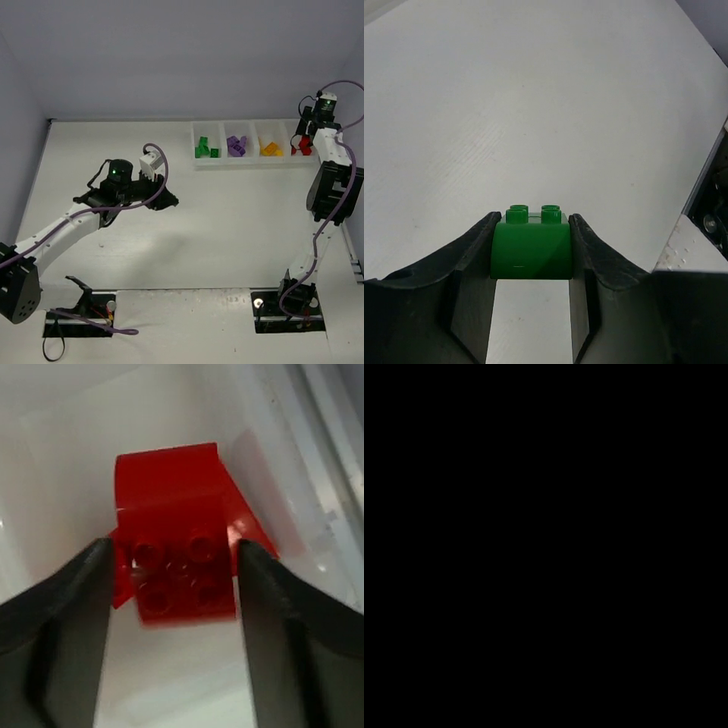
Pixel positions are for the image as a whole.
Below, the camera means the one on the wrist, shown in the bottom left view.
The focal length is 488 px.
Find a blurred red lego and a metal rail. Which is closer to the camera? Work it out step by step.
Blurred red lego: pixel (179, 570), depth ≈ 14.4 cm
Metal rail: pixel (314, 373), depth ≈ 27.2 cm
Depths: 14.4 < 27.2
Answer: blurred red lego
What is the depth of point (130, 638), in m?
0.251
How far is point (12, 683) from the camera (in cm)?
6.4
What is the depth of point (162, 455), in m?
0.151
